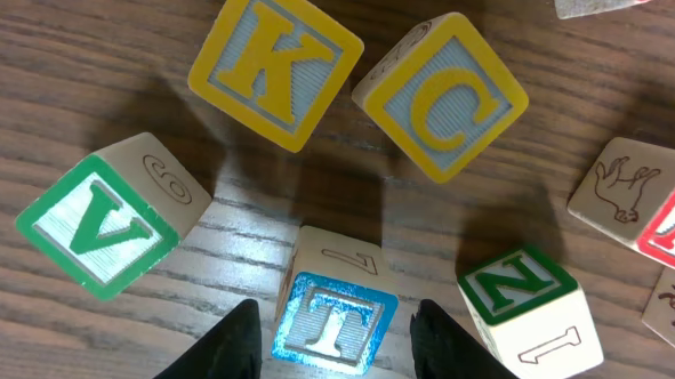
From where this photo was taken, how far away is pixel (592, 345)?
about 11.2 centimetres
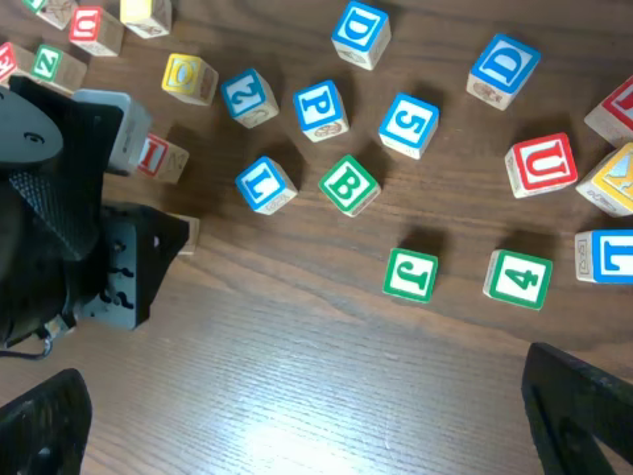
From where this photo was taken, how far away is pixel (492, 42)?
about 27.3 centimetres
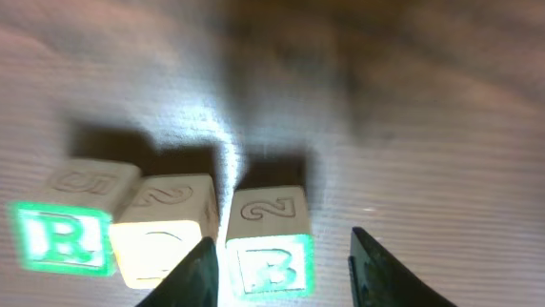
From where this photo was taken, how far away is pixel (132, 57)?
about 10.6 centimetres
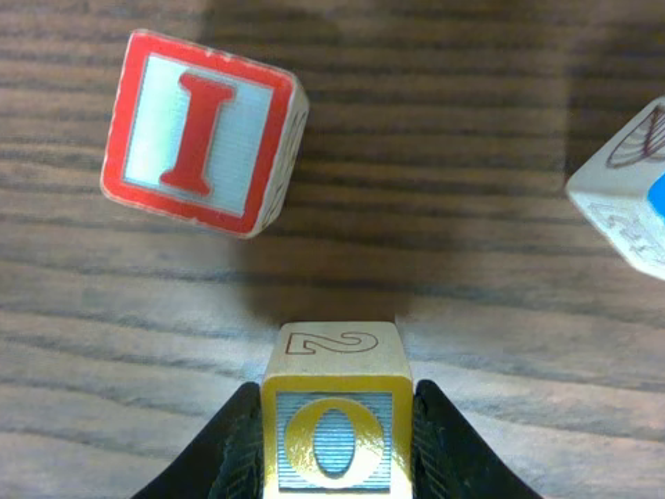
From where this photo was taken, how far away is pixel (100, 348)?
about 11.7 centimetres
